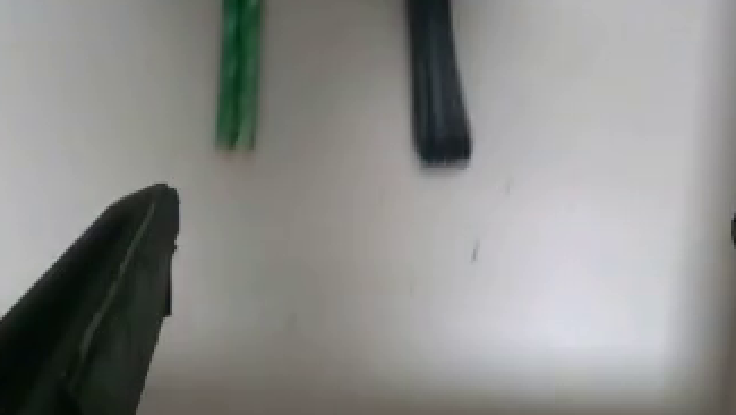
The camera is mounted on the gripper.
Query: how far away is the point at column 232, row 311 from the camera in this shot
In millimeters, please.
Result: About 281 millimeters
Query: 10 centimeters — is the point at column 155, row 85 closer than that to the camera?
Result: No
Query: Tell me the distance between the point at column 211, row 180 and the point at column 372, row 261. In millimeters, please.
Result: About 68 millimeters
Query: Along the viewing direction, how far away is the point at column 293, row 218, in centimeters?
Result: About 27.4 centimeters
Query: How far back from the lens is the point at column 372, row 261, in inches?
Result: About 10.8 inches
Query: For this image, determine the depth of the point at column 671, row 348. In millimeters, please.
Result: About 280 millimeters
